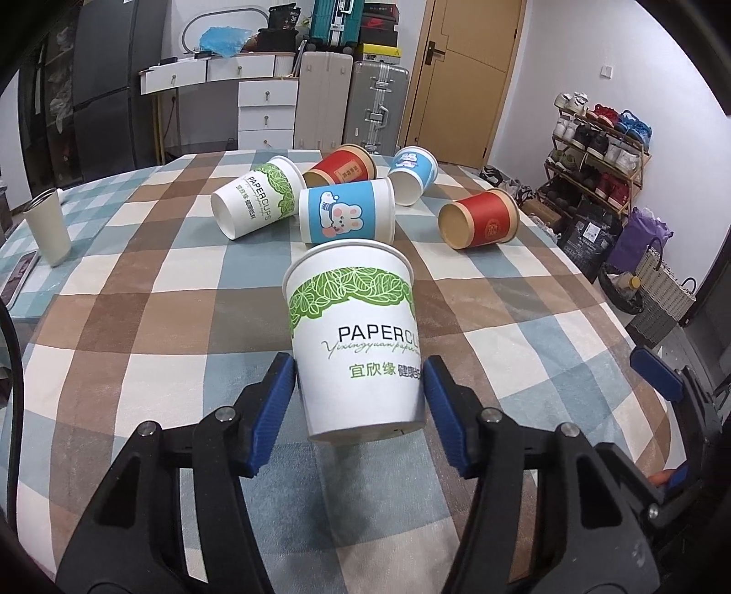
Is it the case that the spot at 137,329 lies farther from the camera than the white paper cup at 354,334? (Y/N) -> Y
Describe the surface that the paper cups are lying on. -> They are on a table covered with a brown, white and blue-grey checkered cloth.
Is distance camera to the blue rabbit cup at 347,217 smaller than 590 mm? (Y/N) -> Y
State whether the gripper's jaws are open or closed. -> The gripper is partly open, with its jaws on either side of a white and green paper cup.
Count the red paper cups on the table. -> Two red cups
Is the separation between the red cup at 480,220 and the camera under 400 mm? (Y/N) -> Y
